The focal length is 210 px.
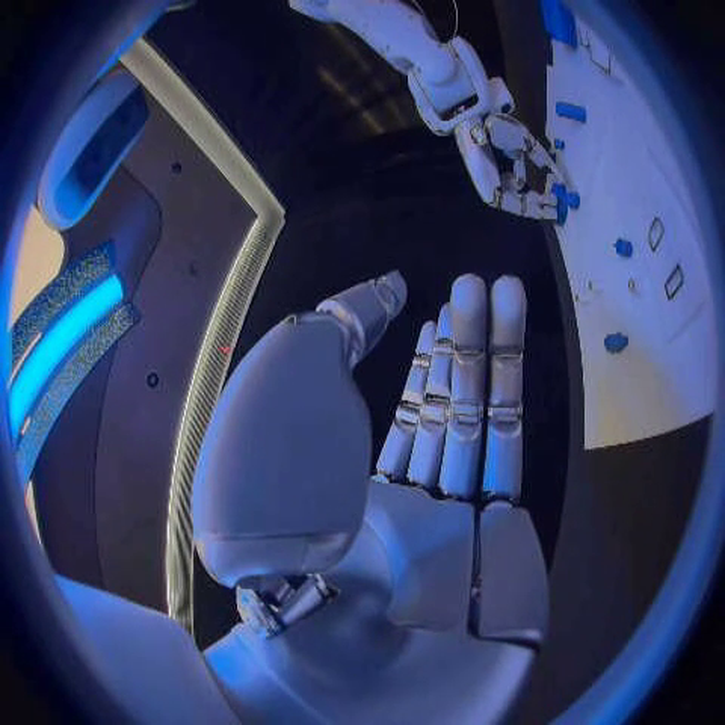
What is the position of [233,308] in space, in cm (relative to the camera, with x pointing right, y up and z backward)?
(-84.4, 27.8, -113.7)

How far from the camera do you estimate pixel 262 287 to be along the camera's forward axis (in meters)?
1.242

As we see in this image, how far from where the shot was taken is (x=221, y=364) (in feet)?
3.406

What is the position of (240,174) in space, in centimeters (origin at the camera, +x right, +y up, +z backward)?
(-106.9, 129.2, -128.2)

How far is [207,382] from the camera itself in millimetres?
965

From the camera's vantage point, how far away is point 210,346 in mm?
1004

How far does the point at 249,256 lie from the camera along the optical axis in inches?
49.80

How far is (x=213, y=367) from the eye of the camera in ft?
3.288

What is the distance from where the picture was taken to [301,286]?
104.8 cm

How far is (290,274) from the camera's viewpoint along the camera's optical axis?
1.137 m

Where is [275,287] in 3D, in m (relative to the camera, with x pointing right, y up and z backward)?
(-0.554, 0.372, -1.163)

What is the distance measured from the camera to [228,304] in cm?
111.9
